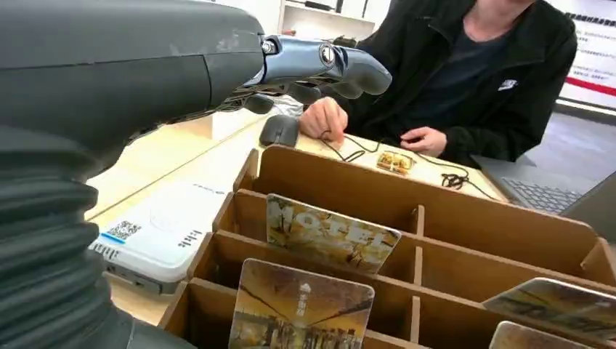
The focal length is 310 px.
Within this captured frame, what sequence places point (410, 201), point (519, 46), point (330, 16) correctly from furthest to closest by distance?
point (330, 16) → point (519, 46) → point (410, 201)

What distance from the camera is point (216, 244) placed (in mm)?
156

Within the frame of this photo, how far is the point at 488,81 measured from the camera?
73.8cm

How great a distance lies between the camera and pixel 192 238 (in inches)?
9.81

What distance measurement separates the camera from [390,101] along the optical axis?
2.610 ft

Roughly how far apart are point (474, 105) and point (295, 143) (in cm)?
51.7

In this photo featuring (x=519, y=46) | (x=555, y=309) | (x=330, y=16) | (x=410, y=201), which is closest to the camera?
(x=555, y=309)

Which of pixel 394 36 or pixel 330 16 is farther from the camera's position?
pixel 330 16

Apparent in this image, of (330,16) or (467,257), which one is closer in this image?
(467,257)

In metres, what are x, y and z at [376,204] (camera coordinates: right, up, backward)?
(0.037, -0.017, -0.183)

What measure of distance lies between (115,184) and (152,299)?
0.171 m

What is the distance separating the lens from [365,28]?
2503mm

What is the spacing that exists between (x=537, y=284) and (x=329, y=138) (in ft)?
1.489

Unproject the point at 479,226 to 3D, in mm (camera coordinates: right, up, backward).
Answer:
(94, -29, -175)

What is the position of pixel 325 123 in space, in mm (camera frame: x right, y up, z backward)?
(21, 87, -527)

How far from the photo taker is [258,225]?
0.171 metres

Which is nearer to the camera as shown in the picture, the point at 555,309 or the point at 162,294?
the point at 555,309

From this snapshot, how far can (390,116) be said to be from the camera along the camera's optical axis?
81.2cm

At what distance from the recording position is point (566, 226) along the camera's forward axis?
16.5 centimetres

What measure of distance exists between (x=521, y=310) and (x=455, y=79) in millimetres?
738

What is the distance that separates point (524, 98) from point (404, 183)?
0.748 metres

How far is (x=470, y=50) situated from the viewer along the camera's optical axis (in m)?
0.728

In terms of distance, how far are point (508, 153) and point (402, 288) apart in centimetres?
75.3
